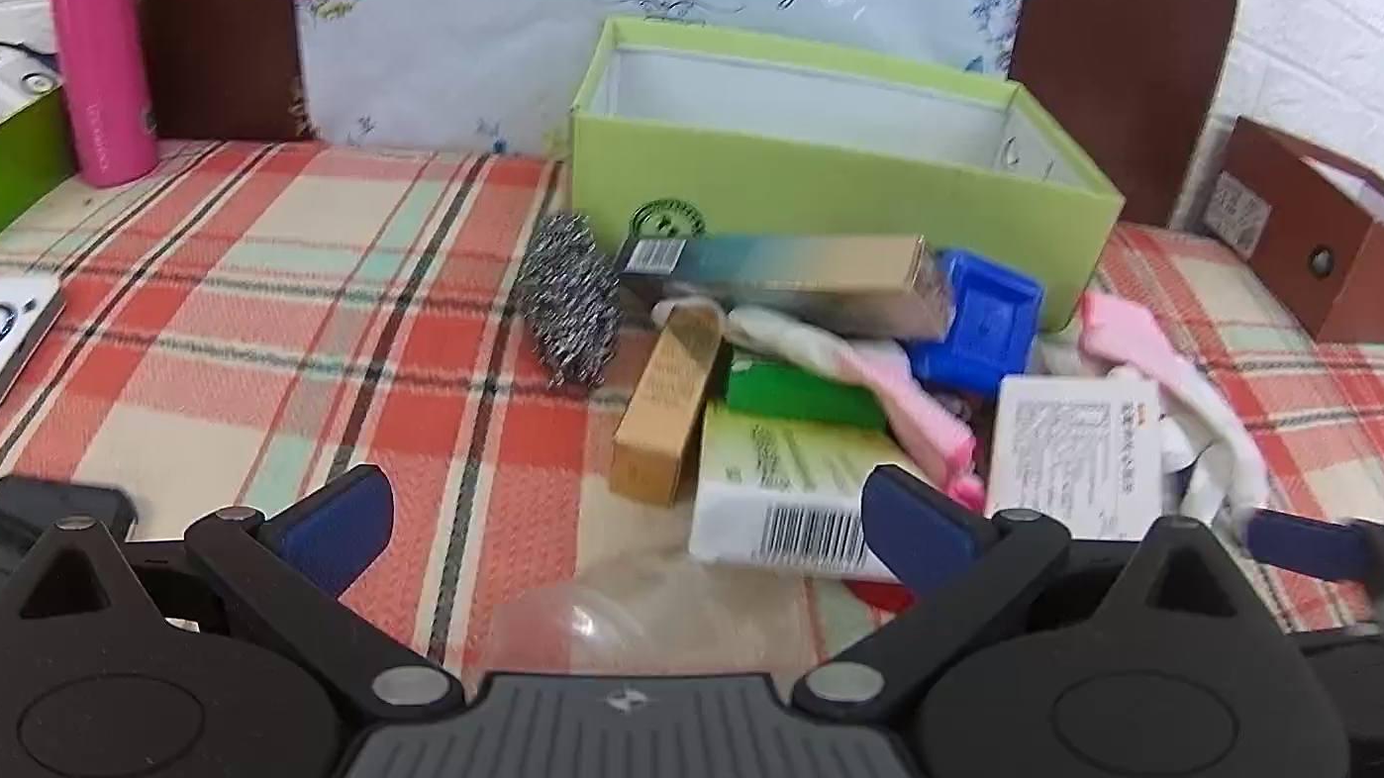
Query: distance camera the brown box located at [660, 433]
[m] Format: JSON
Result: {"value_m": 0.251}
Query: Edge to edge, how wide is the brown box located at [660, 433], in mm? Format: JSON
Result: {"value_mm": 25}
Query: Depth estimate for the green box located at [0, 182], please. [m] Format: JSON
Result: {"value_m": 0.351}
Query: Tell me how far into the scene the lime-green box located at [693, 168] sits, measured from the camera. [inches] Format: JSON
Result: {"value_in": 12.7}
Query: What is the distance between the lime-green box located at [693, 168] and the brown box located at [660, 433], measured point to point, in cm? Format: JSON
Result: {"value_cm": 12.7}
